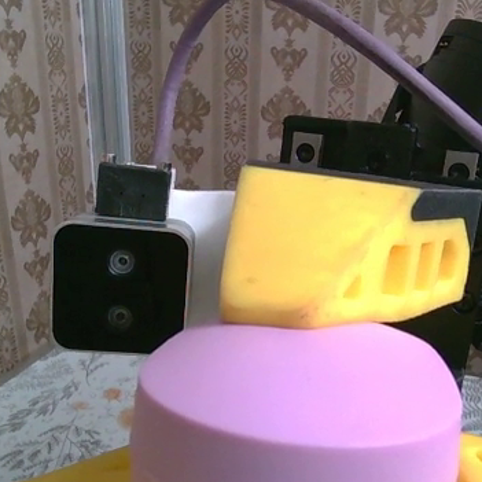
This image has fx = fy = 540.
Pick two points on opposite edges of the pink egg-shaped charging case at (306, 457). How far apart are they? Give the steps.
Actual size ≈ 3.8 cm
Opposite edges: (132, 457), (457, 457)
Size in pixels = 457 - 132 = 325 px
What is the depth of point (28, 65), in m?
0.621
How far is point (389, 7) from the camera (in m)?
0.624
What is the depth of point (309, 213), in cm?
9.1
